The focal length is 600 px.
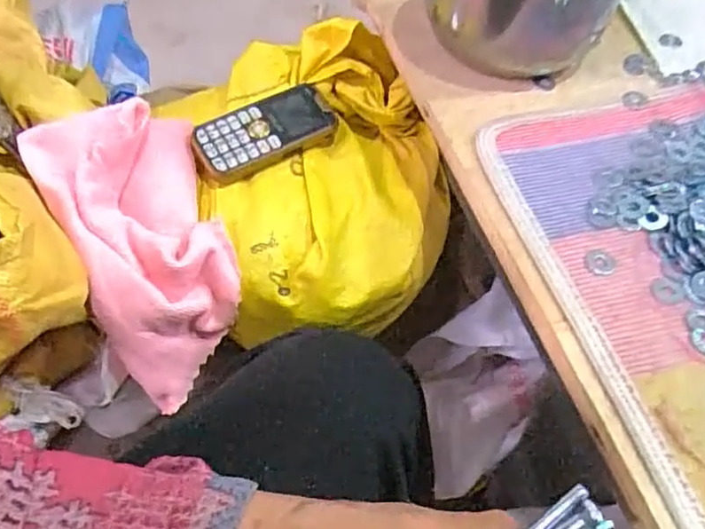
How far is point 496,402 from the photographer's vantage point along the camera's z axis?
617mm

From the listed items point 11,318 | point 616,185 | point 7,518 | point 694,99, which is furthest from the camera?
point 694,99

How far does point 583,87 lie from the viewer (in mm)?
527

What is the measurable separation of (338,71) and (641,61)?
275mm

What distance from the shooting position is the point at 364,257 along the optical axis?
20.48 inches

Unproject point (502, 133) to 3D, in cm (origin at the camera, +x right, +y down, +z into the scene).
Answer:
(11.6, -10.2, 47.5)

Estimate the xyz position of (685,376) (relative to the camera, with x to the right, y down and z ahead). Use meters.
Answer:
(0.190, 0.064, 0.354)

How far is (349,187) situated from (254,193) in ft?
0.283

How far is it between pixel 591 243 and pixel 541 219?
35mm

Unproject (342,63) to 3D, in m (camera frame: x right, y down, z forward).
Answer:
(-0.010, -0.192, 0.577)

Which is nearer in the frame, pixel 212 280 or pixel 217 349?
pixel 212 280

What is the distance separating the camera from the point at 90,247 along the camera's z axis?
0.453 meters

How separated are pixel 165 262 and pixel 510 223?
0.263 meters

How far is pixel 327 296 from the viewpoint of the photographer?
0.496 m

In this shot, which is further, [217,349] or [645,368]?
[217,349]

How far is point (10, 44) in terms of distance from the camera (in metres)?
0.552

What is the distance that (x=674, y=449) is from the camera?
327mm

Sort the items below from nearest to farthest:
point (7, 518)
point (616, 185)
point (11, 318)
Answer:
point (7, 518)
point (11, 318)
point (616, 185)

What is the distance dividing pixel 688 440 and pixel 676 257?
127 millimetres

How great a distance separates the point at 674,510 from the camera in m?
0.312

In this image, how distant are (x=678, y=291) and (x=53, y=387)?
1.695ft

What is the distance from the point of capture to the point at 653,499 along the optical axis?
12.55 inches

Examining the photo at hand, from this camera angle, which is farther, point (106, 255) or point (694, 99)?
point (694, 99)
